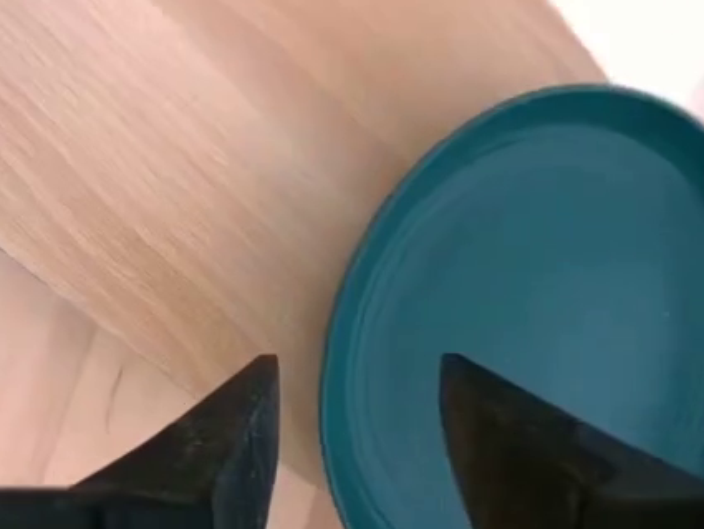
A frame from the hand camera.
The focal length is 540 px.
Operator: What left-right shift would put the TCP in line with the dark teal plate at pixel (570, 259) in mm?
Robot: 82 millimeters to the right
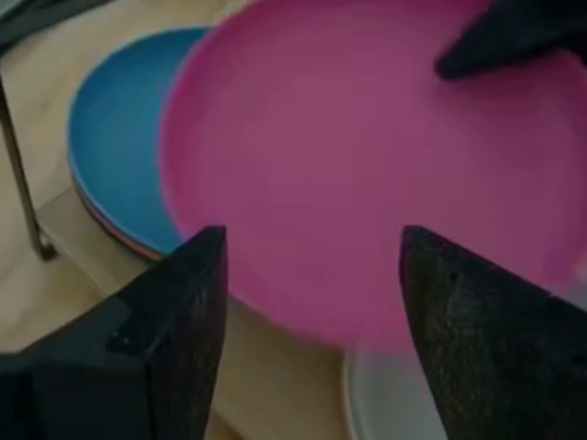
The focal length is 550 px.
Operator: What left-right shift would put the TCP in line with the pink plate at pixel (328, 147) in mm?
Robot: 14 millimeters to the right
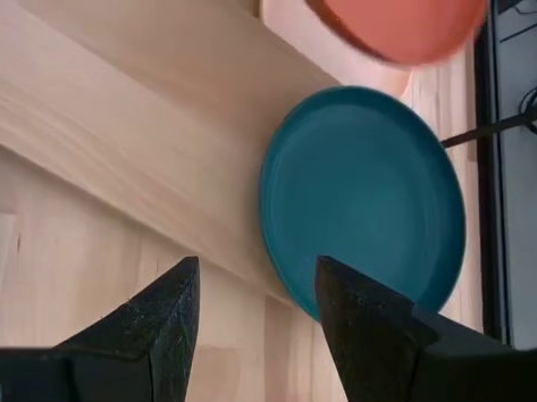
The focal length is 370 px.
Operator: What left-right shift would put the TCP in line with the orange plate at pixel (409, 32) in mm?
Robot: 115 millimeters to the right
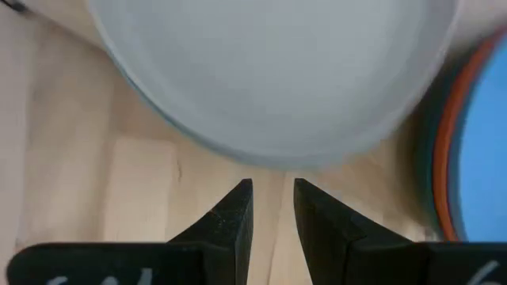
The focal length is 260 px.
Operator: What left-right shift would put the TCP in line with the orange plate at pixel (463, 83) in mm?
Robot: 121 millimeters to the right
